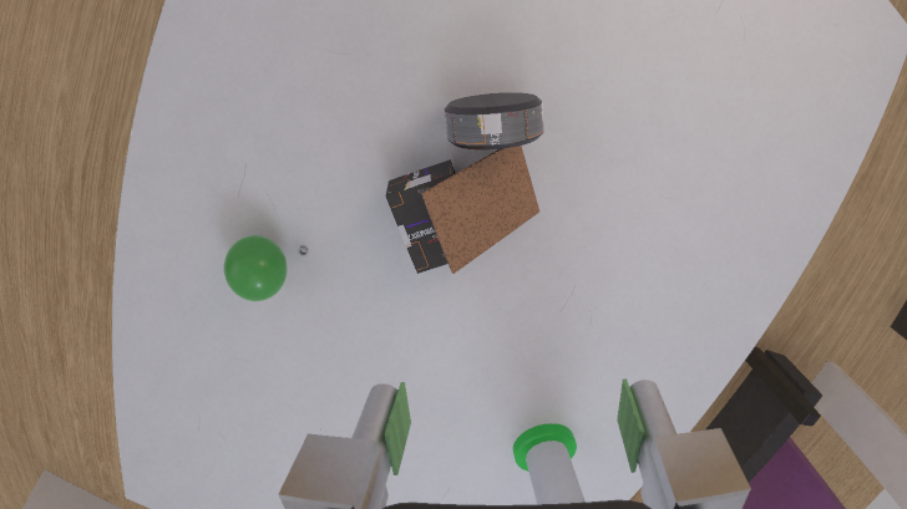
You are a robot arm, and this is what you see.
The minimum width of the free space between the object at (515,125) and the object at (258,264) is 20.1 centimeters.
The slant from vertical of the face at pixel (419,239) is 90°.
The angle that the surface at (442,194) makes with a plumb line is 55°.
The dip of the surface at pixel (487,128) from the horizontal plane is 15°.
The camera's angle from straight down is 26°.
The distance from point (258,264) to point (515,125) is 26.9 centimeters.
